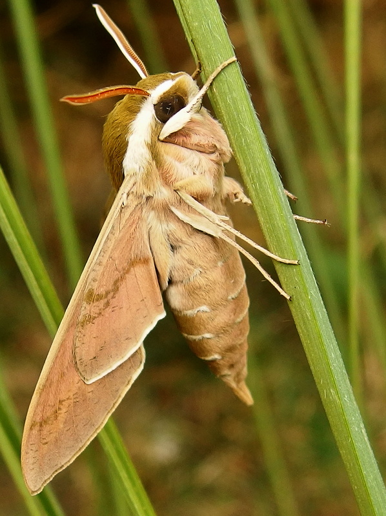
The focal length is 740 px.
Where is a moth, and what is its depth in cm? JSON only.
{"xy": [145, 264], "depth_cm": 7.6}
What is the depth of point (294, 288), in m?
0.061
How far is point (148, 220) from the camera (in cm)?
7.6
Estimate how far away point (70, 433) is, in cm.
6.9
